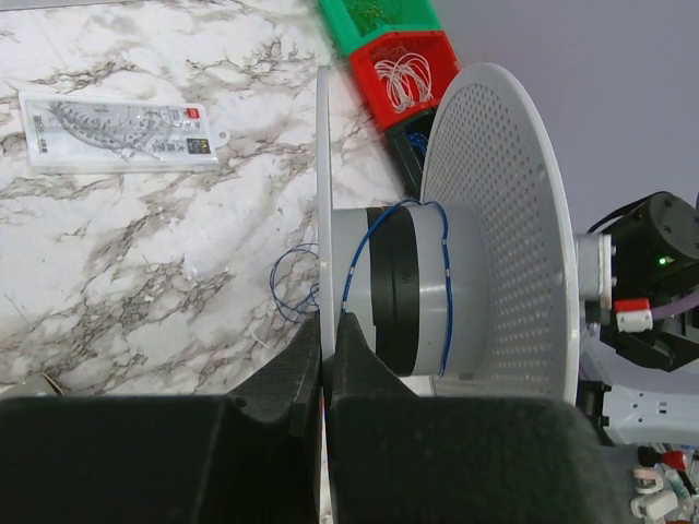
Estimate the distance between the camera and the point at (424, 48). In inches, please. Answer: About 27.7 in.
Depth to the point at (498, 200), please. In inches, please. Answer: About 5.9 in.
Say the depth of the point at (51, 42). In inches, please. Answer: About 16.7 in.
How much more distant than the point at (250, 362) is the point at (647, 189), in inches? Answer: About 9.5 in.
